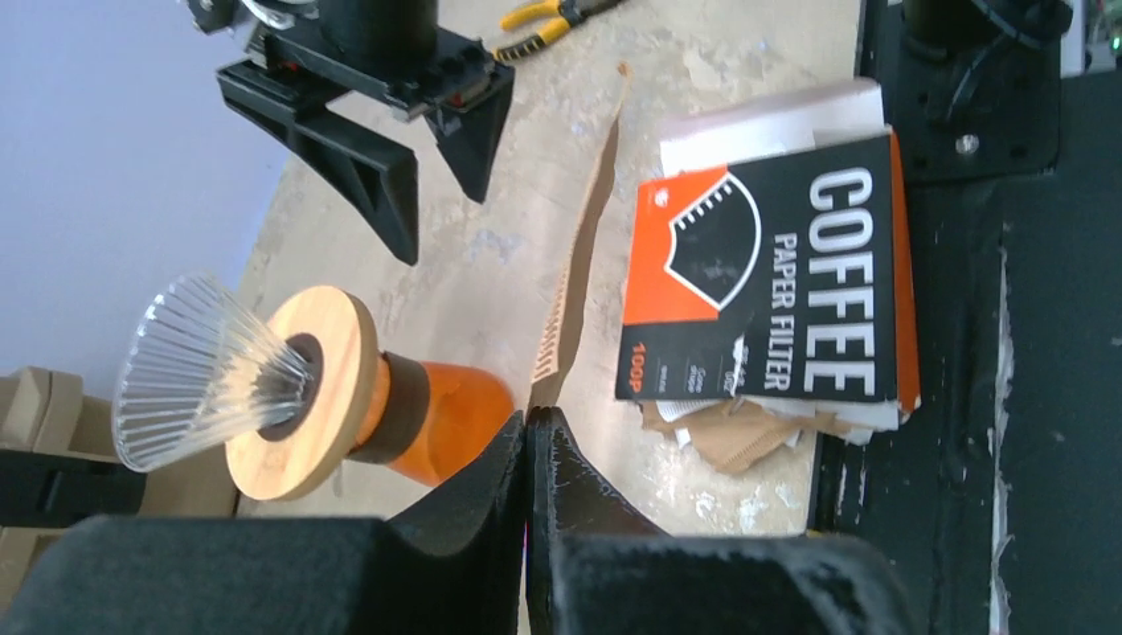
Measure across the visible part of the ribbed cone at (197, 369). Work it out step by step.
True size ≈ 8.3 cm
Opposite edges: (168, 288), (224, 441)
Size in the image = √((224 − 168)² + (441 − 288)²) = 163 px
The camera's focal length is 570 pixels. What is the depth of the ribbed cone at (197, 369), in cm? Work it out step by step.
Distance = focal length × true size ÷ size in the image = 570 × 8.3 ÷ 163 = 29.0 cm
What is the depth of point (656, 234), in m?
0.32
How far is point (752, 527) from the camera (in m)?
0.29
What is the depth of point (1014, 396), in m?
0.24
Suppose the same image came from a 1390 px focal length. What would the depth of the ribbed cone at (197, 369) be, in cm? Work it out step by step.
Distance = focal length × true size ÷ size in the image = 1390 × 8.3 ÷ 163 = 70.8 cm
